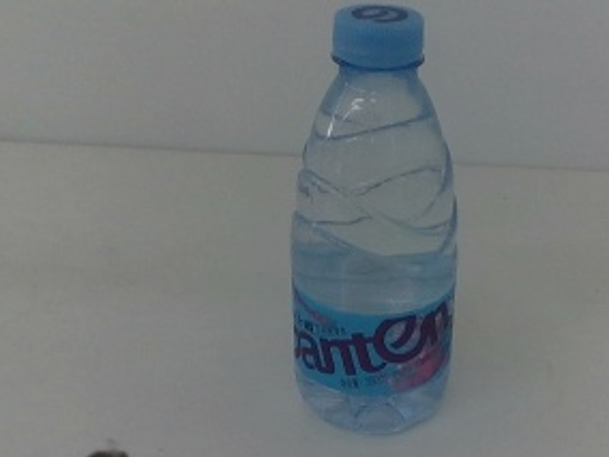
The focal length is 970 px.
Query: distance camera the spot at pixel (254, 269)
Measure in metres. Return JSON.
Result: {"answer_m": 0.511}
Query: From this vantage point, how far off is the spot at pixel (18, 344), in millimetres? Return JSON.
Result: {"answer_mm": 449}
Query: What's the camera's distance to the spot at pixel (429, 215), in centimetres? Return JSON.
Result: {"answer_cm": 34.8}
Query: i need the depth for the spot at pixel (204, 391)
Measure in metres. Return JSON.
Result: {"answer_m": 0.416}
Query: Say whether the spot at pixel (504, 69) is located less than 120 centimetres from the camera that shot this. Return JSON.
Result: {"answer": true}
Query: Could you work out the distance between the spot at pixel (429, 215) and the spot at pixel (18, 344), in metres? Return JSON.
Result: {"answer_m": 0.208}
